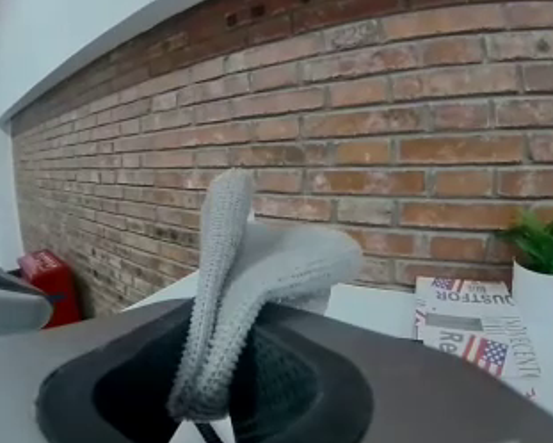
How far does the camera sit from the spot at 365,27? 45.0 centimeters.
How far does the camera sit from the spot at 219,386? 8.2 centimeters.
How far does the camera sit from the spot at 242,48? 56.1 centimeters.
How far does the camera sit from the spot at 38,285? 95.2 centimeters.
How far does the camera sit from the spot at 198,134? 67.3 centimeters.
How far does the camera sit from the spot at 274,107? 56.9 centimeters.
For this image, determine the depth of the spot at 265,111. 58.0 centimeters.
Work out how far the spot at 365,27 is from the spot at 242,48. 28.8 centimeters.
